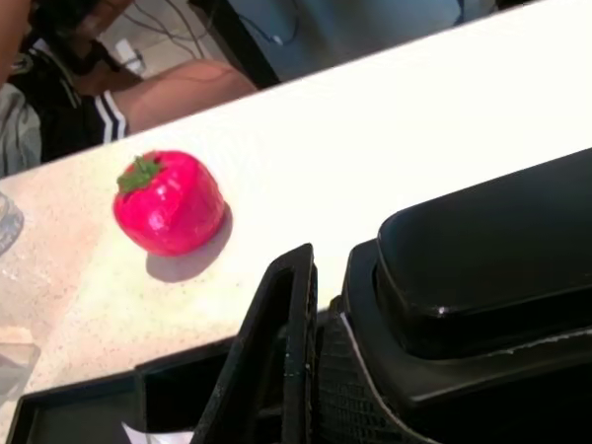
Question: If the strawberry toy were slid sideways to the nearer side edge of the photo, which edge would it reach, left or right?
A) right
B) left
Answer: B)

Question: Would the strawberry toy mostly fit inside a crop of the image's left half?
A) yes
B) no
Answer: A)

